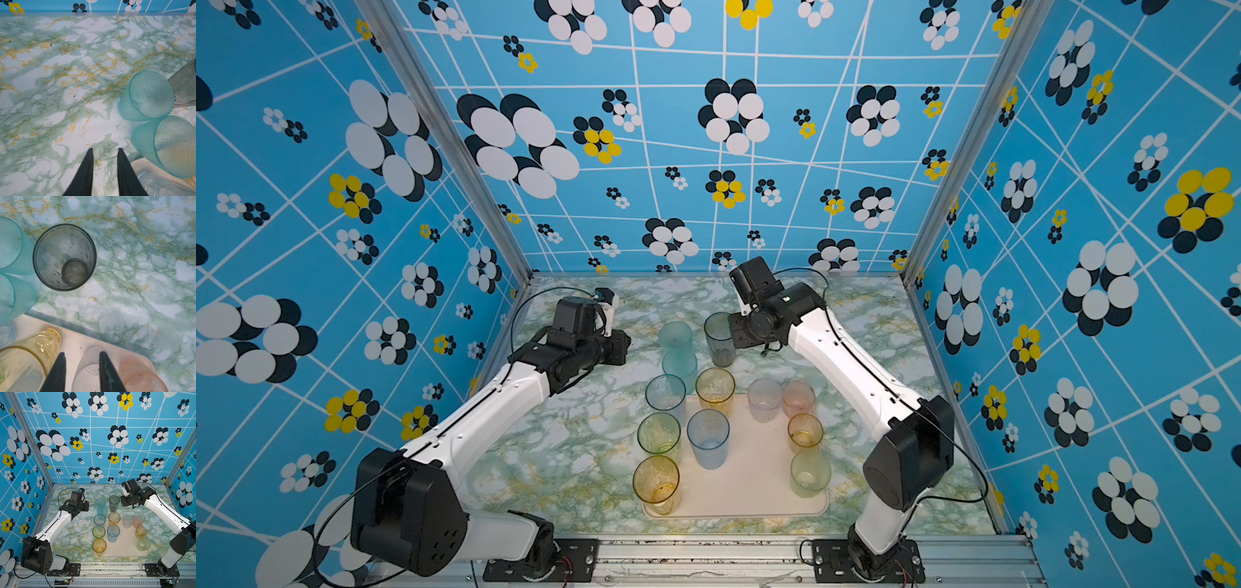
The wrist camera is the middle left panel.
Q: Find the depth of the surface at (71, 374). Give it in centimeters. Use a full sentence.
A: In this image, the depth of the surface at (71, 374) is roughly 30.7 centimetres.
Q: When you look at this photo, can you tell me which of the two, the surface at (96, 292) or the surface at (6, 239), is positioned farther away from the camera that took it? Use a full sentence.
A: Of the surface at (96, 292) and the surface at (6, 239), the more distant from the viewpoint is the surface at (96, 292).
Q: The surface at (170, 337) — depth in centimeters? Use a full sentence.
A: Looking through the camera, the surface at (170, 337) is about 32.4 centimetres away.
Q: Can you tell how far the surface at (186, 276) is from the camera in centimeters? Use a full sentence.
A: The surface at (186, 276) sits 32.7 centimetres from the camera.
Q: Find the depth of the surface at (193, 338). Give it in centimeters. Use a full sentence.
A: The distance from the camera to the surface at (193, 338) is 32.8 centimetres.
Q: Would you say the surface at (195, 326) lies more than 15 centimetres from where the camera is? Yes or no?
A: yes
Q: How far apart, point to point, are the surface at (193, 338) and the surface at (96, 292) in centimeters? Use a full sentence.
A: The vector from the surface at (193, 338) to the surface at (96, 292) has a length of 22.2 centimetres.
